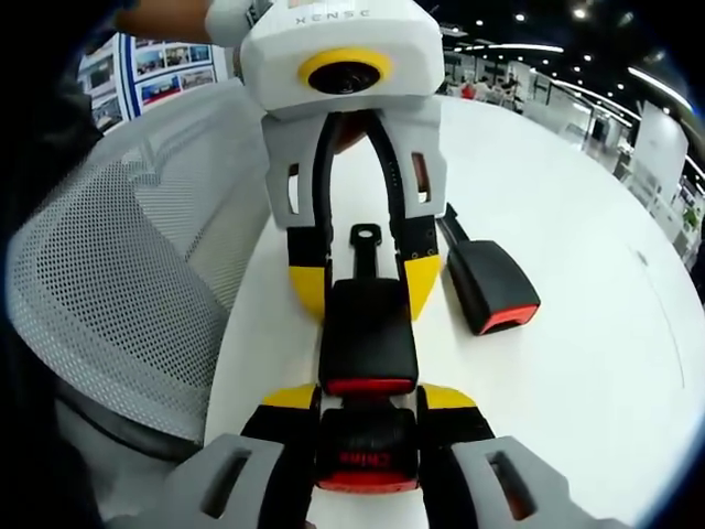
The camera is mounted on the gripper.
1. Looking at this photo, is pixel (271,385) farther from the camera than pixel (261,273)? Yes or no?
No
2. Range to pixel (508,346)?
13.8 cm
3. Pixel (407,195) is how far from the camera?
12.1 cm
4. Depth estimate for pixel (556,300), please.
15.7 cm
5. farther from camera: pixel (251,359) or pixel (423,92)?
Pixel (251,359)
